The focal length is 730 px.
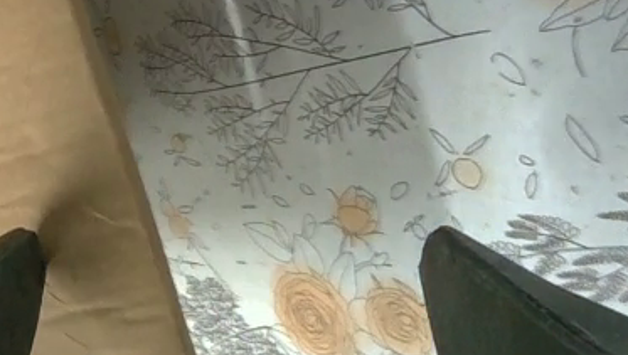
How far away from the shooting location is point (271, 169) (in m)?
0.265

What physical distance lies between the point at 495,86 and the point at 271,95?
0.275ft

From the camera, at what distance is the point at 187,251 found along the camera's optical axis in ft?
1.053

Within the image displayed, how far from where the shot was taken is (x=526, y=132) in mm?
194

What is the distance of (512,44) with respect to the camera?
188 millimetres

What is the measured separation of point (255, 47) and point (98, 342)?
0.422 feet

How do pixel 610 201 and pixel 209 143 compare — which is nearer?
pixel 610 201

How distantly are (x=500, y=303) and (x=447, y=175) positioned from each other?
109 millimetres

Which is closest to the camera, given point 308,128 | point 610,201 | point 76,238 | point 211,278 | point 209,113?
point 76,238

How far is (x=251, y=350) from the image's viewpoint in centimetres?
31.4

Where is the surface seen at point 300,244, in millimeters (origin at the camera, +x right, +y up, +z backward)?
(-6, -24, -269)

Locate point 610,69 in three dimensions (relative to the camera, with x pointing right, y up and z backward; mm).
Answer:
(68, 25, -175)

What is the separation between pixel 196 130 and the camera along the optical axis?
28.6cm

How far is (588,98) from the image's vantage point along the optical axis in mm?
180

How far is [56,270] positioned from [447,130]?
11.5 cm

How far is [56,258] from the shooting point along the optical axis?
0.478ft

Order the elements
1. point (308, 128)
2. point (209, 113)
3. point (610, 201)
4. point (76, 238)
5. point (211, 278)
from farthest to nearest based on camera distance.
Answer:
point (211, 278), point (209, 113), point (308, 128), point (610, 201), point (76, 238)

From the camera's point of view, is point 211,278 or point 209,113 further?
point 211,278

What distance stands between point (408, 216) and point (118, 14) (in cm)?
15.0

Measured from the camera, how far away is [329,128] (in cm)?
23.9

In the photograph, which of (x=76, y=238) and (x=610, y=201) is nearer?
(x=76, y=238)

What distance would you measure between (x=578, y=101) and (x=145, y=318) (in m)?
0.114

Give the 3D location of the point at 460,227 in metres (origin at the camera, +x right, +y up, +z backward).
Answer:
(0.042, -0.015, -0.219)
